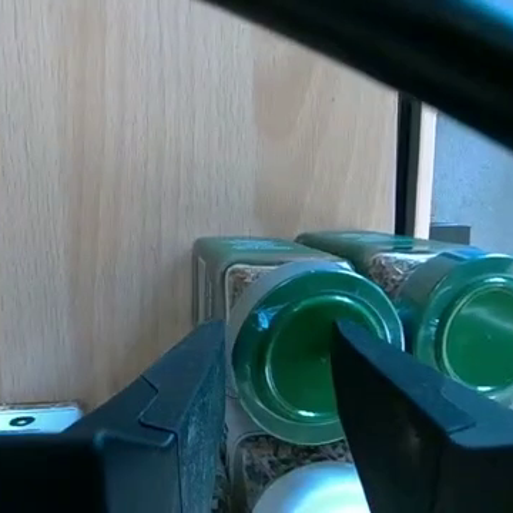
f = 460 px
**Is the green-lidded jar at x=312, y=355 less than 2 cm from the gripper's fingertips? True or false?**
true

